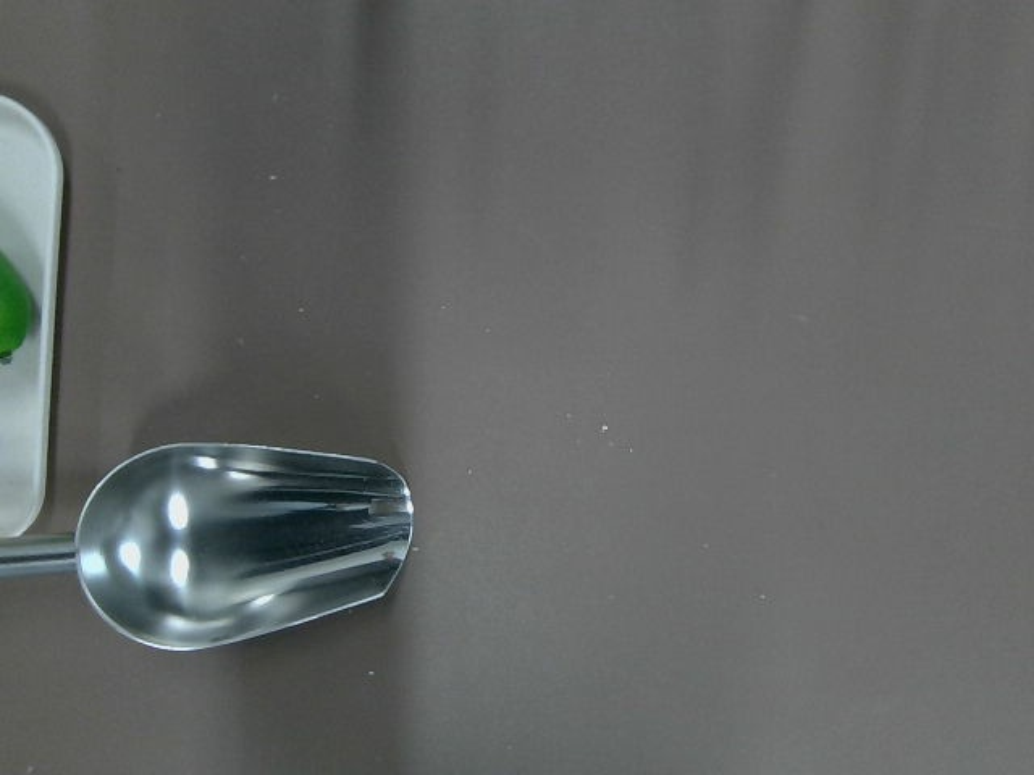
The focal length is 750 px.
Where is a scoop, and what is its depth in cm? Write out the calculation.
Position in the image: (205, 544)
Opposite edges: (205, 444), (205, 646)
Apparent size = 646 − 444 = 202 px
Real size ≈ 9.6 cm
Distance = focal length × real size / apparent size = 750 × 9.6 / 202 = 35.6 cm
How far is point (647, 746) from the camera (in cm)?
39.5
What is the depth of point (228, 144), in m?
0.356
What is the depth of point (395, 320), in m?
0.367
